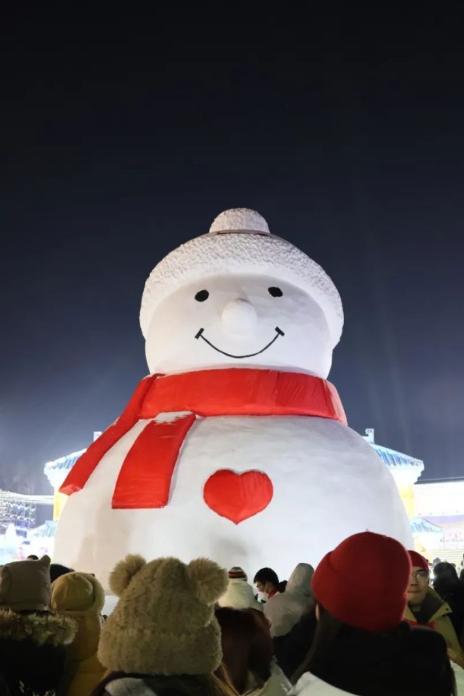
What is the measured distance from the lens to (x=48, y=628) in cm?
284

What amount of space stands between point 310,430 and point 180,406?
1579 millimetres

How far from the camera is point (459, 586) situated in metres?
5.61

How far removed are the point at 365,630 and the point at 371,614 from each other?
4 cm

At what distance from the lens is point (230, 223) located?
32.3 ft

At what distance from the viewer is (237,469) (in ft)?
25.0

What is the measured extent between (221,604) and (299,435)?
4165 mm

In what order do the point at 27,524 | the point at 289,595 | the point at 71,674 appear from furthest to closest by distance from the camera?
the point at 27,524 > the point at 289,595 > the point at 71,674

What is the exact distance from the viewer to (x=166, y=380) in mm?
8751

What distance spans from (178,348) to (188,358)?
0.19 meters

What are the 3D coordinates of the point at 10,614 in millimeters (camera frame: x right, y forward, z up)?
(-911, 2864, -1098)

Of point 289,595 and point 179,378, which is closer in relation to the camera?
point 289,595

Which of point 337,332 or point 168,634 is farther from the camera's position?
point 337,332

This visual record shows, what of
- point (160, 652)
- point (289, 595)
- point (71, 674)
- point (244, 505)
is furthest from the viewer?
point (244, 505)

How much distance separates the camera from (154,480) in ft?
24.6

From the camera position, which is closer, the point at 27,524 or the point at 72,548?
the point at 72,548

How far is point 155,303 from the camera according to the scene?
376 inches

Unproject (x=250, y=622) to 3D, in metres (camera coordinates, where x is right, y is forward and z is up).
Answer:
(0.08, 2.82, -1.11)

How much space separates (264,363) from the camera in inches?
342

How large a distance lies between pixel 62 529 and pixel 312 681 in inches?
270

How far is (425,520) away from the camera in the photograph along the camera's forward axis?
29266mm

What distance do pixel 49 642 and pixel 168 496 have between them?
4.65 metres

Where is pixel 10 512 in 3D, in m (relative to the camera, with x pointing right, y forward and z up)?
(-11.63, 36.77, -8.66)
